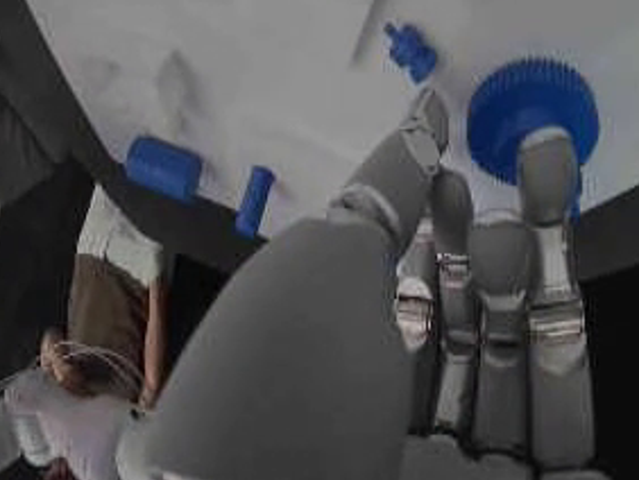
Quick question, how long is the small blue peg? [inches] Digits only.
0.9

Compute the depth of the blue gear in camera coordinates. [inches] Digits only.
4.2

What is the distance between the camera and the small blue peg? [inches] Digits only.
4.1

